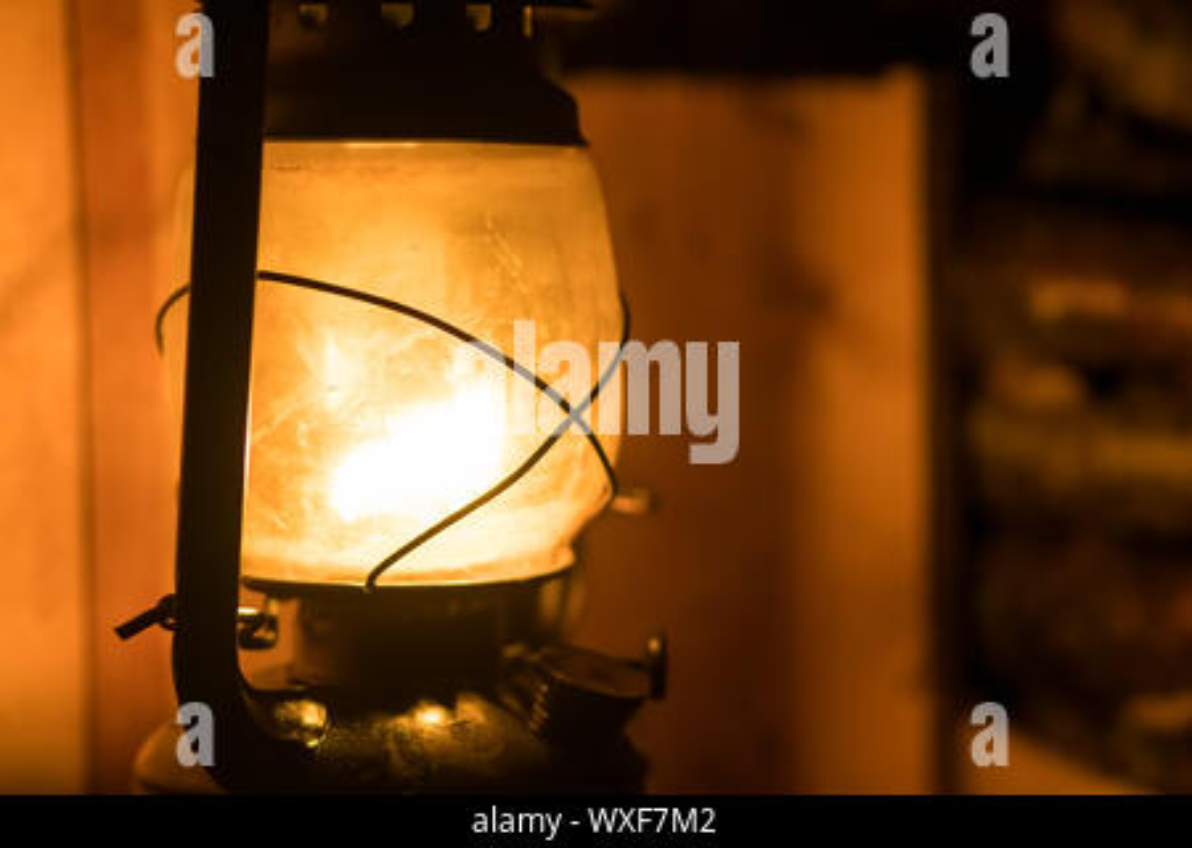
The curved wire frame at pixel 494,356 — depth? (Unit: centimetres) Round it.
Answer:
Somewhere near 55 centimetres.
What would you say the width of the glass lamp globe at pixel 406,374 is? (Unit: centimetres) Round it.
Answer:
Roughly 11 centimetres.
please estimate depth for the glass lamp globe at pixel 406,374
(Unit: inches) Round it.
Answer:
The camera is 22 inches from the glass lamp globe at pixel 406,374.
